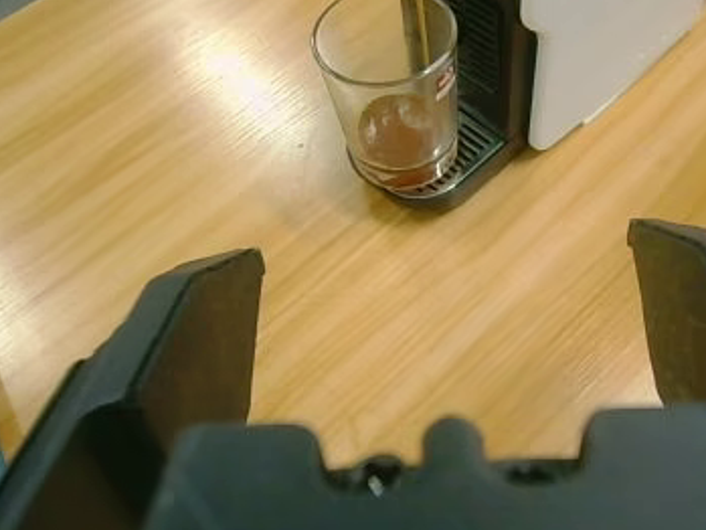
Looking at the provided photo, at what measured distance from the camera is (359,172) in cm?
37.5

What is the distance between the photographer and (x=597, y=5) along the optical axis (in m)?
0.309

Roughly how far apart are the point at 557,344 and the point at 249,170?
23.2cm

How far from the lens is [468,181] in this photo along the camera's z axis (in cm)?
35.8

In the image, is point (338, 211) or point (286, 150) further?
point (286, 150)

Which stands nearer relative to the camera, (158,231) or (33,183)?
(158,231)

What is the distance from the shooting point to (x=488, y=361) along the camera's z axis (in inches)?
12.52

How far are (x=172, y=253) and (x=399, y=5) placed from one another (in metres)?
0.200

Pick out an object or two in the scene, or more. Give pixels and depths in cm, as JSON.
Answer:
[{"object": "cup", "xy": [389, 94], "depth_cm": 29.5}]

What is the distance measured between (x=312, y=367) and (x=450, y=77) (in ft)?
0.556

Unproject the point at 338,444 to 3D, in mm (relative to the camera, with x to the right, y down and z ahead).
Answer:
(-7, 93, 311)

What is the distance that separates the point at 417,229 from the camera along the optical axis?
37.1 centimetres

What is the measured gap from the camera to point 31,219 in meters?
0.427

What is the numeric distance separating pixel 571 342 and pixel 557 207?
9.2 centimetres

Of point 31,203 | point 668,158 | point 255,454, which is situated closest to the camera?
point 255,454

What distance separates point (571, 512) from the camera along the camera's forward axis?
0.047 meters

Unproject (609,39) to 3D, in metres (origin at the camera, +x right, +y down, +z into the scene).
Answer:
(0.150, -0.133, 0.341)

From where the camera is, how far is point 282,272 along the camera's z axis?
37.2 centimetres
